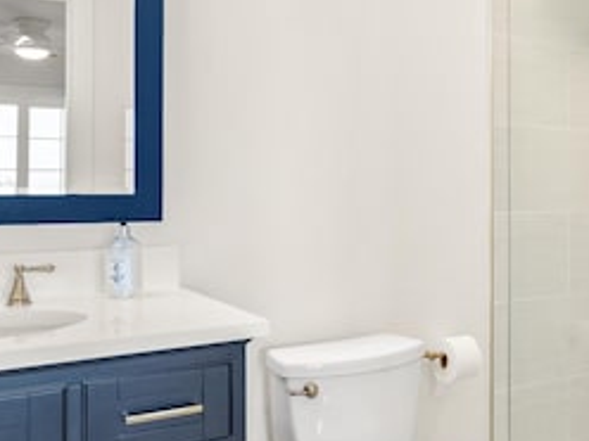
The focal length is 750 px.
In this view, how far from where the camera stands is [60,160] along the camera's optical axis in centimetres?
184

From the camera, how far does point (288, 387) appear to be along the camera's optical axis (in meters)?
1.91

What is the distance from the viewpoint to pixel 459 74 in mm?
2398

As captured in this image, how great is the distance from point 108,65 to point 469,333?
140cm

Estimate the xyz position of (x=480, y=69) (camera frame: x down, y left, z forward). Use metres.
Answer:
(-0.50, -0.63, 2.44)

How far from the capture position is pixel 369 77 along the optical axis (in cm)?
222

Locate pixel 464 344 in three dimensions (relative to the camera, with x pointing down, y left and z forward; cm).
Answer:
(37, -51, 224)

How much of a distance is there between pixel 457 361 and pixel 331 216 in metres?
0.57

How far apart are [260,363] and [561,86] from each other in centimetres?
127

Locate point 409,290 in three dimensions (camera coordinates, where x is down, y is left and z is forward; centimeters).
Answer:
(22, -36, 233)

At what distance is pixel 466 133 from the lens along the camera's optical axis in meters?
2.42

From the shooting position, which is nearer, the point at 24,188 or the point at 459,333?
the point at 24,188

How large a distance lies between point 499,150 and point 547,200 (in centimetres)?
24

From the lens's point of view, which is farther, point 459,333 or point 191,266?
point 459,333

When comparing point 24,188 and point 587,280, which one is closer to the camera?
point 24,188

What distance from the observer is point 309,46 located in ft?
6.94

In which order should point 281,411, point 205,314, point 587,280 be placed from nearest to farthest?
1. point 205,314
2. point 281,411
3. point 587,280

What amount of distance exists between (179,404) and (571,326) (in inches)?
55.0

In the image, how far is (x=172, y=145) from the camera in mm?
1957

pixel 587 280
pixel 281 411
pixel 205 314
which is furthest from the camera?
pixel 587 280

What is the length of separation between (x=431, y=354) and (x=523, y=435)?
1.71 feet

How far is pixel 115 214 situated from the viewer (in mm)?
1879

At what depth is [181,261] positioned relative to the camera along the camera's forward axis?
6.50ft
